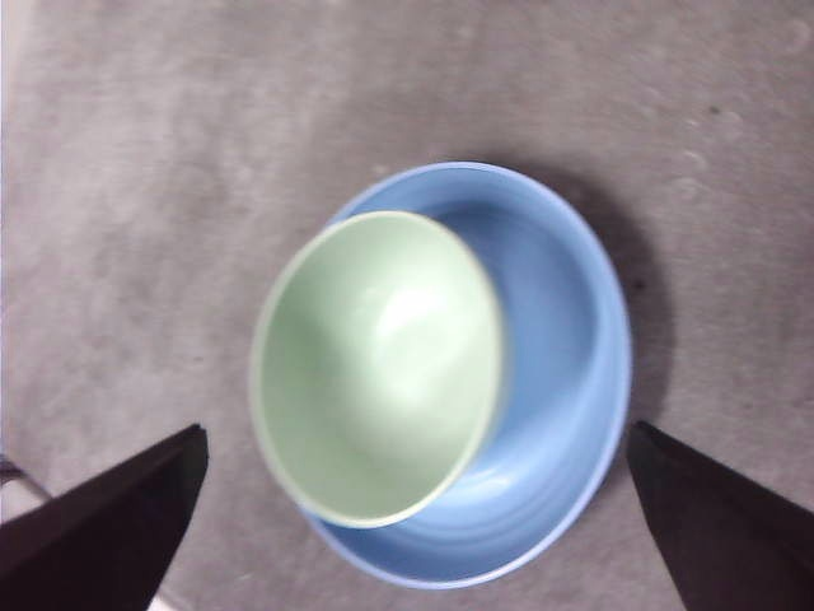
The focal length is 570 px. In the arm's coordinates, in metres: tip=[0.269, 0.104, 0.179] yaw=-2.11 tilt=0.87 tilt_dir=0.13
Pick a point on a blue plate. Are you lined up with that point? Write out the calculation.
Blue plate: at (538, 474)
Spot straight below the gripper: (615, 455)
Error right in the picture ≈ -0.042 m
Error up in the picture ≈ -0.009 m
Picture right, in the arm's axes = (cos(yaw), sin(yaw)) = (cos(-2.11), sin(-2.11)) = (-0.513, -0.858)
Picture up, in the arm's axes = (-sin(yaw), cos(yaw)) = (0.858, -0.513)
Move = error right * picture right + error up * picture up = -0.042 * (-0.513, -0.858) + (-0.009) * (0.858, -0.513) = (0.014, 0.041) m
Goal = tip + move = (0.269, 0.104) + (0.014, 0.041) = (0.283, 0.145) m
Length of the move = sqrt(0.014^2 + 0.041^2) = 0.043 m
Lined up (within 0.02 m)? 0.043 >= 0.02, so no
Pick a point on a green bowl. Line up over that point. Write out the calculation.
Green bowl: at (377, 350)
Spot straight below the gripper: (615, 455)
Error right in the picture ≈ -0.128 m
Error up in the picture ≈ 0.056 m
Picture right, in the arm's axes = (cos(yaw), sin(yaw)) = (cos(-2.11), sin(-2.11)) = (-0.513, -0.858)
Picture up, in the arm's axes = (-sin(yaw), cos(yaw)) = (0.858, -0.513)
Move = error right * picture right + error up * picture up = -0.128 * (-0.513, -0.858) + 0.056 * (0.858, -0.513) = (0.114, 0.081) m
Goal = tip + move = (0.269, 0.104) + (0.114, 0.081) = (0.383, 0.185) m
Length of the move = sqrt(0.114^2 + 0.081^2) = 0.140 m
Lined up to begin with (within 0.02 m)? 0.140 >= 0.02, so no
